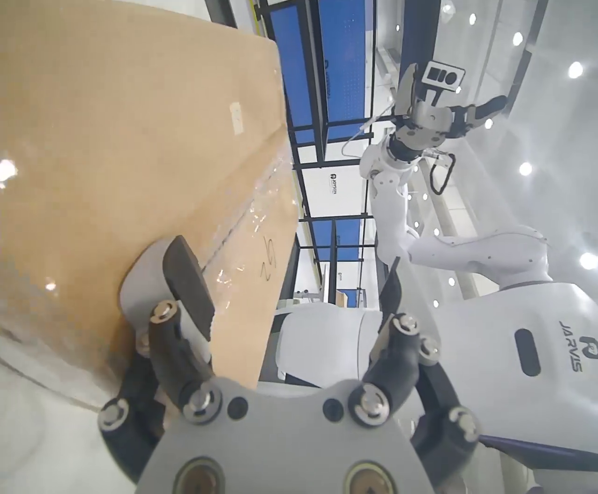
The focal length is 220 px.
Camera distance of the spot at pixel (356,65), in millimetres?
Close to 2233 millimetres.

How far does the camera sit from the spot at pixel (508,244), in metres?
Approximately 0.422 metres.

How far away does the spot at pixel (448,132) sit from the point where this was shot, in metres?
It's about 0.317 metres away.

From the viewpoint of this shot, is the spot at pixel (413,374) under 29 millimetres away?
no

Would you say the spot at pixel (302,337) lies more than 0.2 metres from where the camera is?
yes

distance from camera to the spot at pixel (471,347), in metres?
Its depth is about 0.355 metres.

